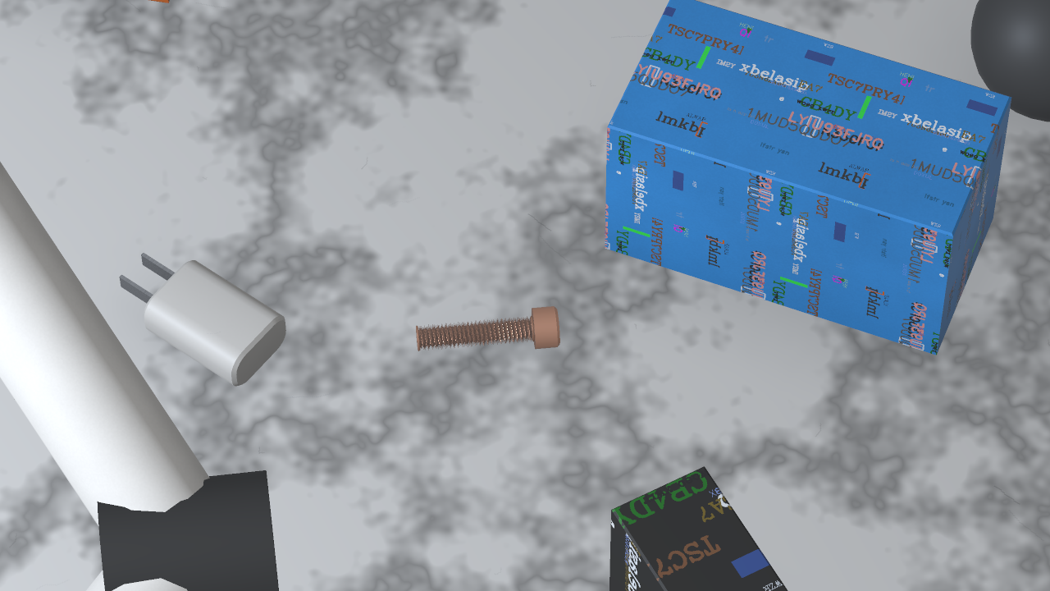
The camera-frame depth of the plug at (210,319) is 149 cm.
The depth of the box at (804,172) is 145 cm.
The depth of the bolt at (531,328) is 149 cm.
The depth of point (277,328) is 149 cm.
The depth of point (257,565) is 131 cm.
